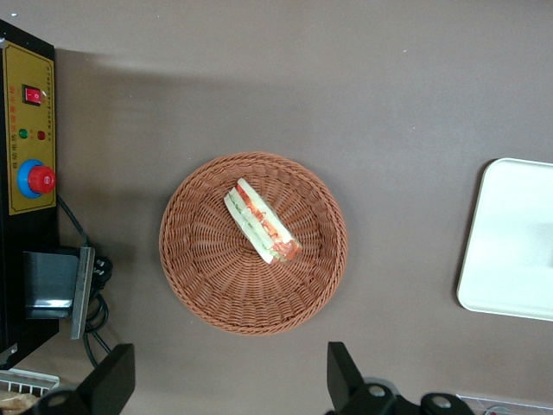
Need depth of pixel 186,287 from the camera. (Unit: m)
0.546 m
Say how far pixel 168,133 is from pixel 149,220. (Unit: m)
0.151 m
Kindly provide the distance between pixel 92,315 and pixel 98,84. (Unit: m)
0.398 m
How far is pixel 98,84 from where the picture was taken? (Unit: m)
0.541 m
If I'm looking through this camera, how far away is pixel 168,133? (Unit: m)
0.550 m
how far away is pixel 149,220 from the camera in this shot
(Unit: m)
0.573 m
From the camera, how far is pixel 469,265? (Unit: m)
0.573 m
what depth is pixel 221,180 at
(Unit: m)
0.537 m
